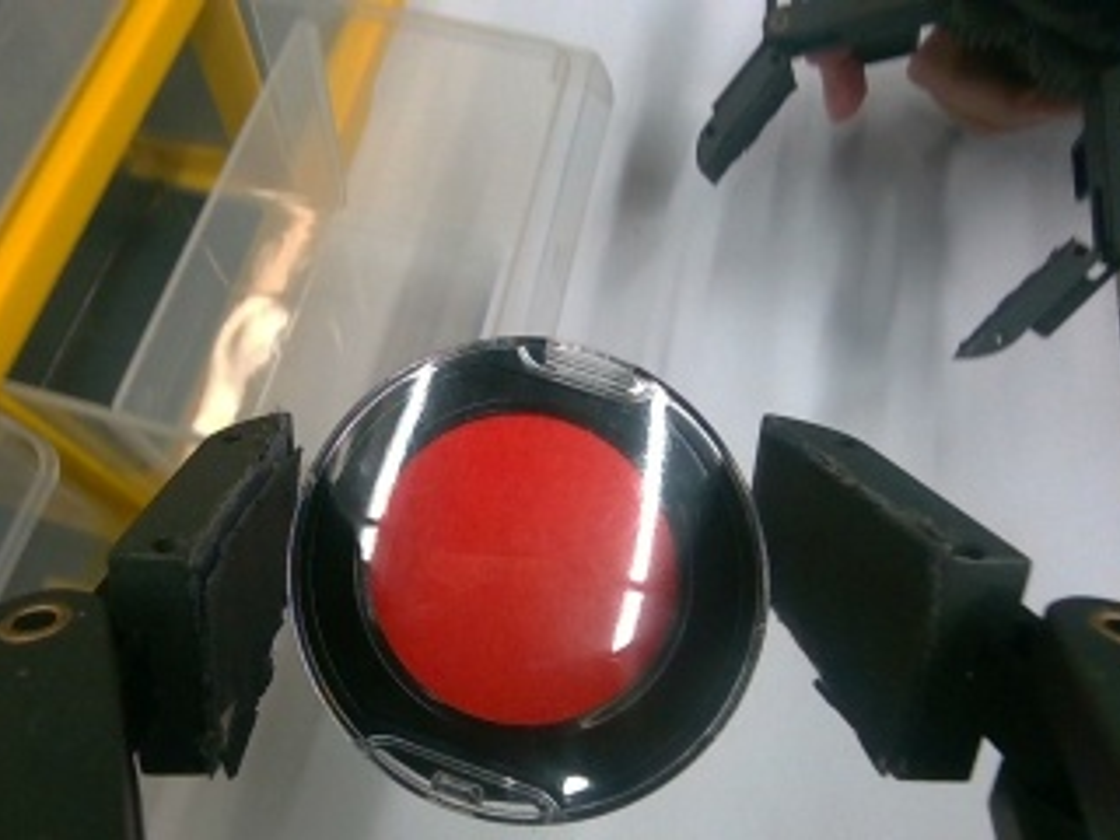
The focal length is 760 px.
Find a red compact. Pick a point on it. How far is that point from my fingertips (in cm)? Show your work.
Where the fingertips would meet: pixel (523, 470), depth ≈ 11.4 cm
Red compact: pixel (526, 579), depth ≈ 8.4 cm
Ahead = object depth - fingertip depth = 8.4 - 11.4 = -3.0 cm
Right of the fingertips ≈ -0.2 cm
Down from the fingertips ≈ 1.0 cm
Total distance = √(ahead² + right² + down²) = √((-3.0)² + (-0.2)² + 1.0²) = 3.2 cm
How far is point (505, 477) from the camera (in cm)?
8.8
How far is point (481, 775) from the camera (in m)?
0.08
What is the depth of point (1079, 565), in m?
0.24
